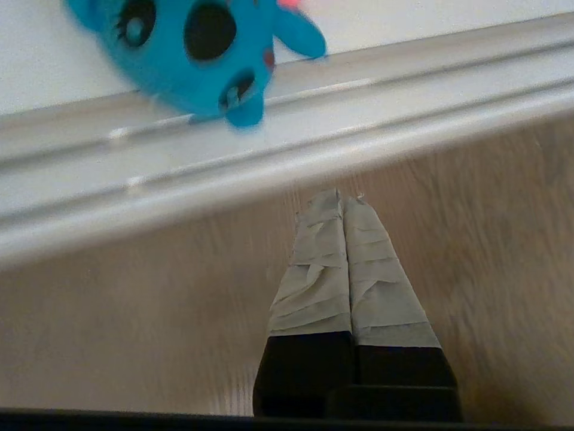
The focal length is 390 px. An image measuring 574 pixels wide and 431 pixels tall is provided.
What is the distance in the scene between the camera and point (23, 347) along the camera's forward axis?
35.9cm

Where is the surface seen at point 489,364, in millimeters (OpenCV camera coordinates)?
(302, 222, 565)

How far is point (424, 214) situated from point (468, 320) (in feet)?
0.589

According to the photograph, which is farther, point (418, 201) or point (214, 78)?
point (418, 201)

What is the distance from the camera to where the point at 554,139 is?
532 millimetres

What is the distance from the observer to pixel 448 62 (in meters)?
0.379

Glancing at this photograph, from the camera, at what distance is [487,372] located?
0.565 m

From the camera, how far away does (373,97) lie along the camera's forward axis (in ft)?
1.184

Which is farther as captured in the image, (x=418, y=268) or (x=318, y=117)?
(x=418, y=268)

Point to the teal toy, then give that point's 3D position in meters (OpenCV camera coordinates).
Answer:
(198, 54), at (-0.050, -0.092, 0.225)

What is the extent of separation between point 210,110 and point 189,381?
0.993ft

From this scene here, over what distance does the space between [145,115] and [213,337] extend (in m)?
0.239

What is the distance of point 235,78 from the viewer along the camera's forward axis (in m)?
0.239

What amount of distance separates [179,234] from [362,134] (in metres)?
0.202

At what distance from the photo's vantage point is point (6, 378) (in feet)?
1.169

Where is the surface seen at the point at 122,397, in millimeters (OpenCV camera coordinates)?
(-166, 183, 396)

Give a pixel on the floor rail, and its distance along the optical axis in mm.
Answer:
(277,150), 343 mm

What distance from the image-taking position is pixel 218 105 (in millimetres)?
241
